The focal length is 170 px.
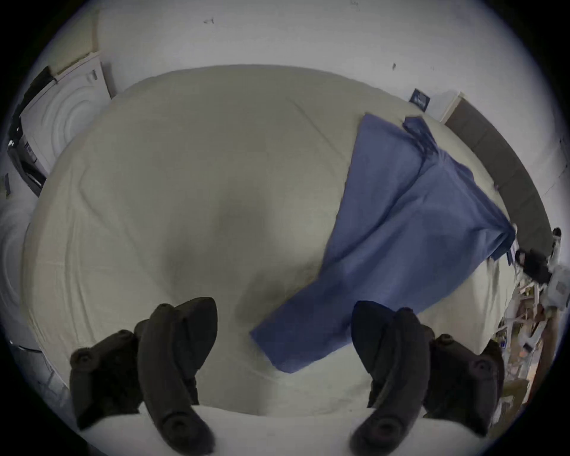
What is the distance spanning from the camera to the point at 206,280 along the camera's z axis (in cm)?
10.9

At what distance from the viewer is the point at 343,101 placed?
0.298 meters

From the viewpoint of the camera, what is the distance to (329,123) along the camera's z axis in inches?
8.89

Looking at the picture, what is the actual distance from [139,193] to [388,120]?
0.489 metres

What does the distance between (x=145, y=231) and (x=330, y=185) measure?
18.0cm

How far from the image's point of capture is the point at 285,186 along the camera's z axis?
153 millimetres

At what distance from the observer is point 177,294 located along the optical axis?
3.97 inches

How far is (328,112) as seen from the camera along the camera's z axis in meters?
0.249

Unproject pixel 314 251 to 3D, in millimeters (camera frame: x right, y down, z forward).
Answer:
(23, 18, 132)

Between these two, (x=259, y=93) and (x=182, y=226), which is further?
(x=259, y=93)

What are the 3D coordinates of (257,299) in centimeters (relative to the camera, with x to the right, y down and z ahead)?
(-2.0, 4.9, 11.1)

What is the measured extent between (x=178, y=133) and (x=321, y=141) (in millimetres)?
191

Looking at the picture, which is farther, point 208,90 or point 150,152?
point 208,90

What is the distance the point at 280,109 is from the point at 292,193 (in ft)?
0.579

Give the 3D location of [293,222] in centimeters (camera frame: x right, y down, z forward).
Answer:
(0.6, -0.5, 13.8)

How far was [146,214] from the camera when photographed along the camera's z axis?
0.119m

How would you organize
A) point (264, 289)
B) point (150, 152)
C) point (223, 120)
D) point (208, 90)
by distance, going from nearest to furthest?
point (264, 289) → point (150, 152) → point (223, 120) → point (208, 90)

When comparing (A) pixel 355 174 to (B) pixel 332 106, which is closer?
(A) pixel 355 174

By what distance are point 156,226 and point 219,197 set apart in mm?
62

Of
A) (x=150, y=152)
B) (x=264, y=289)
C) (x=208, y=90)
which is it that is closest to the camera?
(x=264, y=289)

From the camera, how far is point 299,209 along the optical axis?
145 millimetres

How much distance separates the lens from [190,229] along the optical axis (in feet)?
0.397

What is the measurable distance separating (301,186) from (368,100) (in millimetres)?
460
